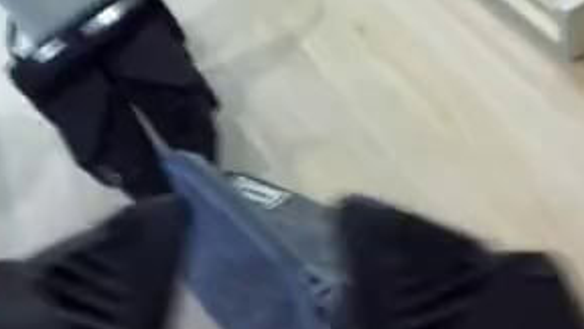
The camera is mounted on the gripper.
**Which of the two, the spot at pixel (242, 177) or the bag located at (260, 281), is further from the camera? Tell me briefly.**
The spot at pixel (242, 177), I'd say.

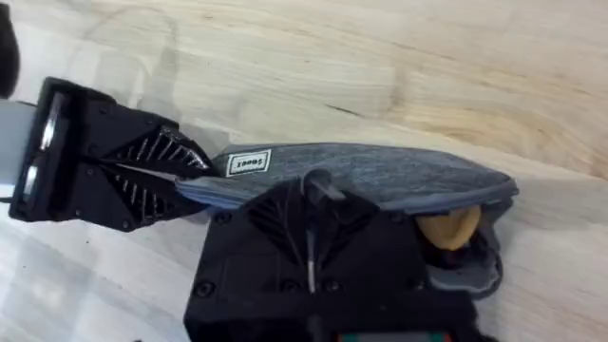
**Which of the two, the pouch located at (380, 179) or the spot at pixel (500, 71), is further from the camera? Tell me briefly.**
The spot at pixel (500, 71), I'd say.

